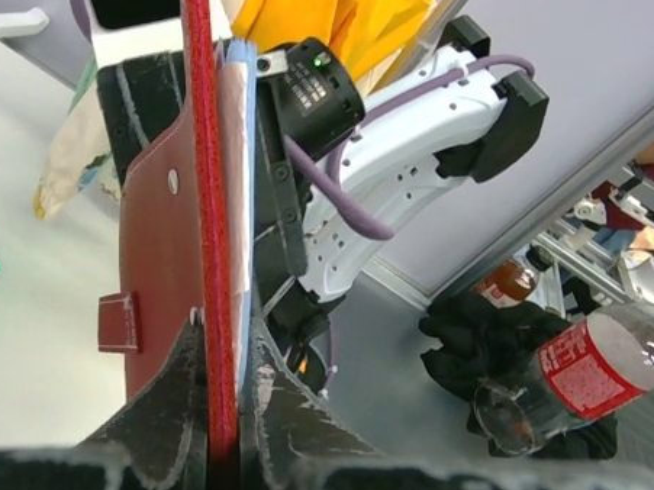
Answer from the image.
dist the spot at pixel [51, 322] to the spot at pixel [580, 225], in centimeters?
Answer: approx 123.1 centimeters
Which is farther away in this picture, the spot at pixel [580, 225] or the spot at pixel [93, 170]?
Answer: Looks like the spot at pixel [580, 225].
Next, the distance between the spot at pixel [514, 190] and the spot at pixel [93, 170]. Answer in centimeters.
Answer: Around 61.4 centimeters.
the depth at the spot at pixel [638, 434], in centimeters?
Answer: Roughly 299.5 centimeters.
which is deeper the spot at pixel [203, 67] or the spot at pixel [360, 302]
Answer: the spot at pixel [360, 302]
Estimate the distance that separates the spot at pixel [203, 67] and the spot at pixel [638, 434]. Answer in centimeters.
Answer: It's about 333.1 centimeters.
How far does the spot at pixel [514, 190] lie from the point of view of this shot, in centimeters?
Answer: I'd say 93.1 centimeters.
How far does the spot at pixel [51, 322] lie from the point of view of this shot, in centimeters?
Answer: It's roughly 61.9 centimeters from the lens.
